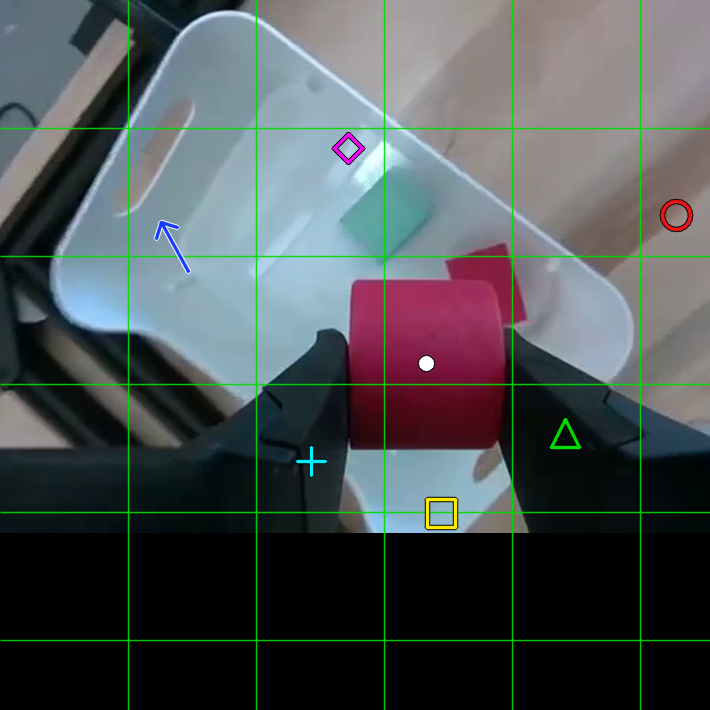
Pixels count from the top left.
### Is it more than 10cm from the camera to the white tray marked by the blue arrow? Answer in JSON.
{"answer": true}

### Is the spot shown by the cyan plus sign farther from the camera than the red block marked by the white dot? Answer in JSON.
{"answer": false}

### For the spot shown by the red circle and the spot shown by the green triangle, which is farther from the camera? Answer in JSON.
{"answer": "spot shown by the red circle"}

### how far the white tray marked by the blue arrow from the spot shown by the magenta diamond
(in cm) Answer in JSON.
{"answer_cm": 10.2}

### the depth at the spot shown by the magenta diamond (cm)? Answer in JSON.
{"answer_cm": 24.8}

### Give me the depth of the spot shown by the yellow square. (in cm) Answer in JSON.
{"answer_cm": 19.5}

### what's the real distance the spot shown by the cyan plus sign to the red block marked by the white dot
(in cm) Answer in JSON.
{"answer_cm": 2.9}

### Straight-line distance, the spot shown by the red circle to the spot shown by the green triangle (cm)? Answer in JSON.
{"answer_cm": 21.1}

